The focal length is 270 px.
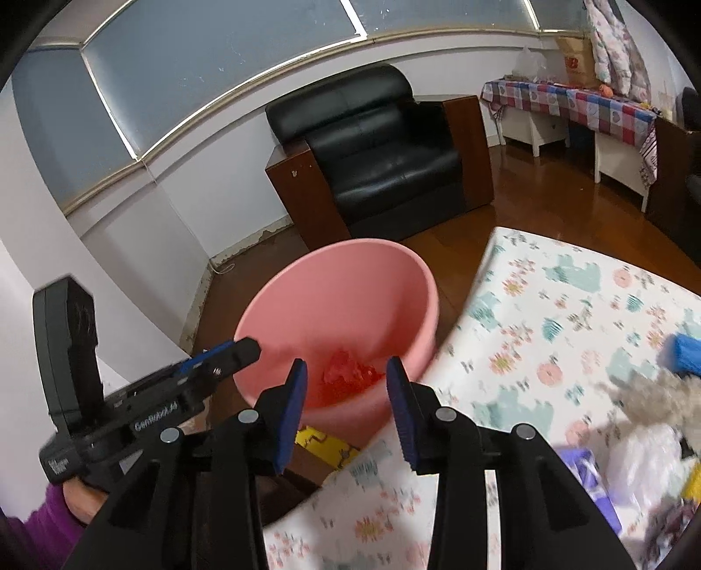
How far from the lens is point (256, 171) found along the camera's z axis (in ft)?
4.819

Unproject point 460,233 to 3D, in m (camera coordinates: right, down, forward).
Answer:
(0.481, -0.275, 1.070)

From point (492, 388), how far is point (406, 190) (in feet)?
3.041

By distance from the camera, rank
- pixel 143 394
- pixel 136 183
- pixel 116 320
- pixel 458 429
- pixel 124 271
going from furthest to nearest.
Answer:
pixel 136 183, pixel 124 271, pixel 116 320, pixel 143 394, pixel 458 429

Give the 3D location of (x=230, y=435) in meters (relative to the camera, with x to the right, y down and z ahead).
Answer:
(-0.035, 0.041, 0.068)

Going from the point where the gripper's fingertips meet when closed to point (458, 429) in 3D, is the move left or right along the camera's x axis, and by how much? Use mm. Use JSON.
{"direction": "right", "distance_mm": 32}

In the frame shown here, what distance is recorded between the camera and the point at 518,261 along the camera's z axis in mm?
245

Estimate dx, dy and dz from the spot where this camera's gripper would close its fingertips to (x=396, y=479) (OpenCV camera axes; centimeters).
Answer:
(3.4, 9.5, 3.3)

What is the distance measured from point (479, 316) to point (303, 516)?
226 mm

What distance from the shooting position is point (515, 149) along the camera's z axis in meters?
1.471

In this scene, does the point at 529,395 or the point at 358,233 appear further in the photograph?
the point at 358,233

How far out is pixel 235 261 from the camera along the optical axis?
1718 mm

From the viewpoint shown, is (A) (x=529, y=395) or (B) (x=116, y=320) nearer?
(A) (x=529, y=395)

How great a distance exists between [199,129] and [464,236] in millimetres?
1549

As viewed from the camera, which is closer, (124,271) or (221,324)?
(124,271)

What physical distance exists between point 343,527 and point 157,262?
153.1 cm

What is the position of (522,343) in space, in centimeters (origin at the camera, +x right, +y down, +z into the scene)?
(14.9, 3.9, 19.5)

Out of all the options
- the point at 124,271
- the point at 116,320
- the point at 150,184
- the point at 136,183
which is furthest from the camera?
the point at 150,184

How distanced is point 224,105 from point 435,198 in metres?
1.267

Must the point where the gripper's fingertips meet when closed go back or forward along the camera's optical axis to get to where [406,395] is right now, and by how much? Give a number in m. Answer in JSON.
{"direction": "back", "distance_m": 0.038}

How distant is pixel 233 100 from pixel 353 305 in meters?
1.491

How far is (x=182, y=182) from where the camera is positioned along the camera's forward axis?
4.521ft

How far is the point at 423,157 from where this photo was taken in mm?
946

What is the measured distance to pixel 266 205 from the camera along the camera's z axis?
64.47 inches

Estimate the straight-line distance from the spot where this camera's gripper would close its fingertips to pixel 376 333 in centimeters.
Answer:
29.7

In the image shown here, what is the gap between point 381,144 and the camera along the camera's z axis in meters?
1.212

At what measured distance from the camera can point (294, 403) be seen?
93mm
